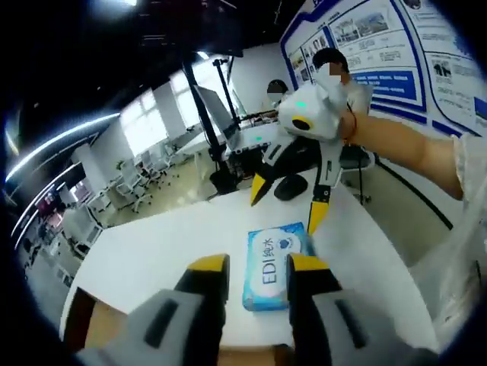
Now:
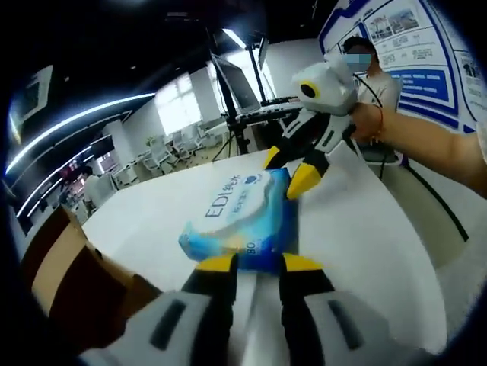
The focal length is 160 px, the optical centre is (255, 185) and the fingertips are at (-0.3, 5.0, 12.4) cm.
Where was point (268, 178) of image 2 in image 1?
[298, 240]
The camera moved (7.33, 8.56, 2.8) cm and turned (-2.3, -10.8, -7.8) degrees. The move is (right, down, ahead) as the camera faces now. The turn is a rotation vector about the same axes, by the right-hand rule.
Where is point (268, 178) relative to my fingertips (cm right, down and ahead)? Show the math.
In image 1: (298, 240)
Lens distortion: small
Corrected for the turn = (298, 240) rotated by (2.3, 10.8, 7.8) degrees = (323, 244)
Shift in y = 244 − 178 = 66 px
Pixels from centre = 244 − 185 = 59 px
Depth = (focal length × move down − pixels from centre × move ahead) ÷ shift = (160 × 8.56 − 59 × 2.8) ÷ 66 = (1369.6 − 165.2) ÷ 66 = 1204.4 ÷ 66 = 18.2 cm
Right of the camera = (x − centre x) × depth ÷ focal length = (268 − 255) × 18.2 ÷ 160 = 1.5 cm
Down from the camera = (y − centre y) × depth ÷ focal length = (178 − 185) × 18.2 ÷ 160 = -0.8 cm
From the fingertips = (right, down, depth) − fingertips = (1.5, -0.8, 18.2) − (-0.3, 5.0, 12.4) = (1.8, -5.8, 5.8) cm
Would the fingertips close on that exact spot? no
